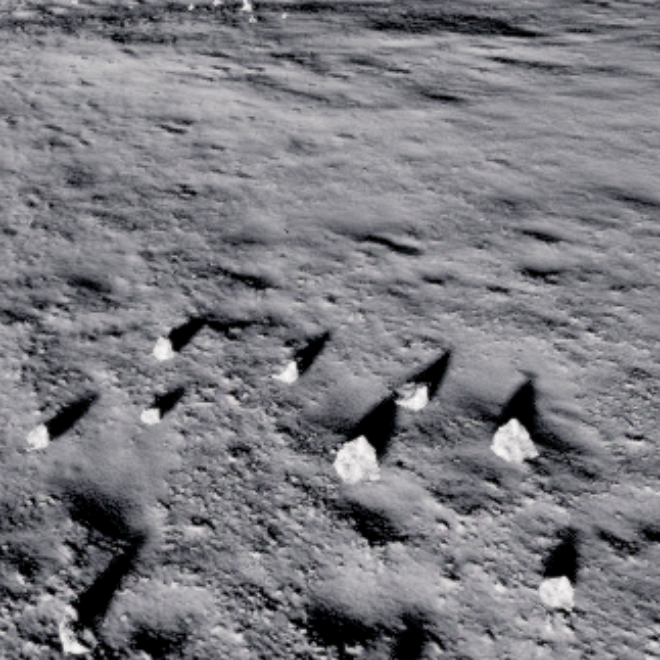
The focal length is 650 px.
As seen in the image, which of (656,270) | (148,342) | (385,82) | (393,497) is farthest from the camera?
(385,82)

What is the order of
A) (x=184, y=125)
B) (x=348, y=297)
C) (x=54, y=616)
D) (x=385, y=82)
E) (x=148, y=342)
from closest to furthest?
(x=54, y=616), (x=148, y=342), (x=348, y=297), (x=184, y=125), (x=385, y=82)

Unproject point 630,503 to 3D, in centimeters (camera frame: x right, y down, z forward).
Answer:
(245, 148, 601)

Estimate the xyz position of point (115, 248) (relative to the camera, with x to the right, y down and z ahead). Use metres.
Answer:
(-3.25, -1.22, 9.44)

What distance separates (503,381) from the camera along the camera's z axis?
728cm

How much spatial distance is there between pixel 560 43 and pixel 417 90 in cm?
526

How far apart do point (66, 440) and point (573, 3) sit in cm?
2205

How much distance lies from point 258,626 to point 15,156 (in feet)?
36.4

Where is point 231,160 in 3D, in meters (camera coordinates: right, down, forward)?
(-1.92, -3.16, 12.26)

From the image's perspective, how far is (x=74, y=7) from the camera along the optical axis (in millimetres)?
24858

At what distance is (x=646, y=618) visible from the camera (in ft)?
16.8

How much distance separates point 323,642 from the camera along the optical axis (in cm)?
472

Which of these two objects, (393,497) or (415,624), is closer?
(415,624)

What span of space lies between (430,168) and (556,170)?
201 centimetres

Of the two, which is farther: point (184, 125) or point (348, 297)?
point (184, 125)

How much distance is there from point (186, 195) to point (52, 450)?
19.8 feet

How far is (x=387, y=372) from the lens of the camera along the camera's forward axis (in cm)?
731

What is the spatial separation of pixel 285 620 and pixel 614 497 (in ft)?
10.0

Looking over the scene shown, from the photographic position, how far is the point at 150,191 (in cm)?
1111

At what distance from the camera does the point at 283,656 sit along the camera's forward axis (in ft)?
15.1

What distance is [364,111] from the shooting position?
14.5 meters

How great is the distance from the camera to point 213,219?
1027 cm

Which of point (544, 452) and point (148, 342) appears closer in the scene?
point (544, 452)
